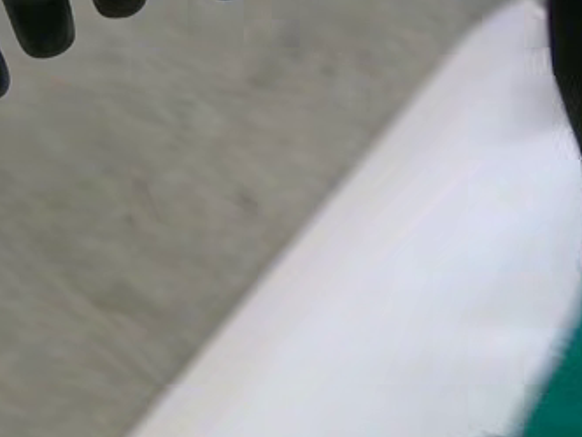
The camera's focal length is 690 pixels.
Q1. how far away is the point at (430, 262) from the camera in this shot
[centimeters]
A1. approx. 49.2 cm

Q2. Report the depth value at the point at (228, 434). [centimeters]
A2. approx. 50.8 cm

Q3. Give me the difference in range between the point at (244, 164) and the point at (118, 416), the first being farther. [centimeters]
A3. approx. 10.7 cm

